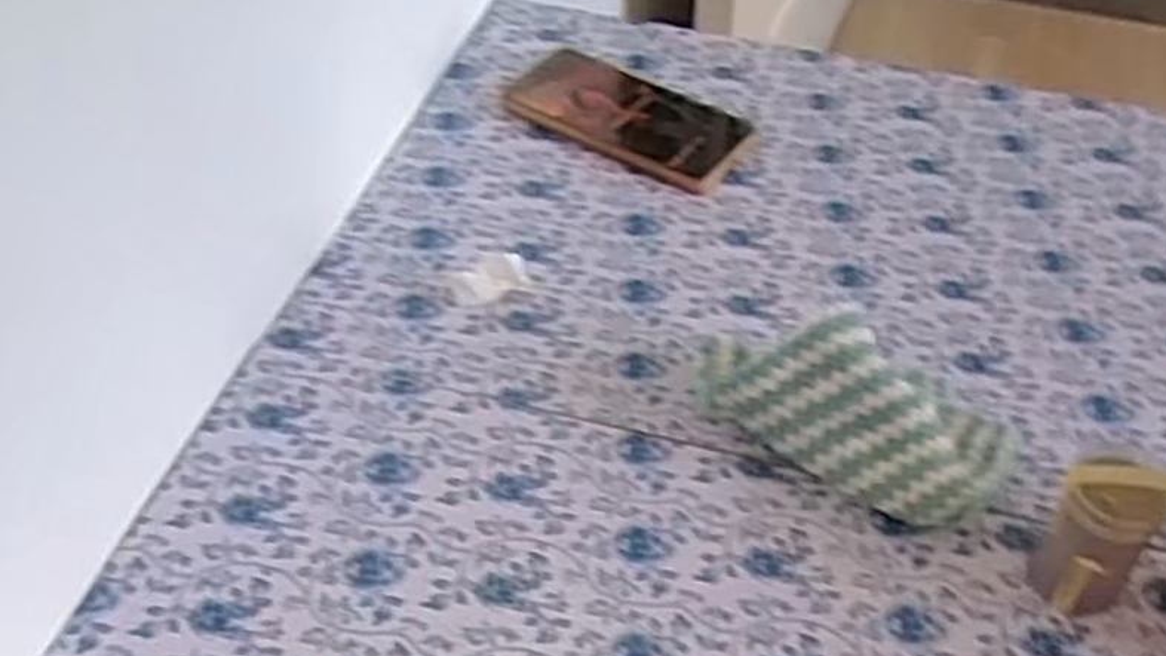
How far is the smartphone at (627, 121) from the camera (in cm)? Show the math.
Edge pixels: (520, 74), (737, 164)
Actual span across the line of sight ≈ 15.7 cm
Span in pixels = √((737 - 520)² + (164 - 74)²) = 235 px
Focal length ≈ 1140 px
Depth = focal length · actual span / span in pixels = 1140 · 15.7 / 235 = 76.2 cm
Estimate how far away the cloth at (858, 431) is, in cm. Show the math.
Edge pixels: (721, 337), (981, 511)
Actual span across the line of sight ≈ 15.9 cm
Span in pixels = √((981 - 721)² + (511 - 337)²) = 313 px
Depth = focal length · actual span / span in pixels = 1140 · 15.9 / 313 = 57.9 cm
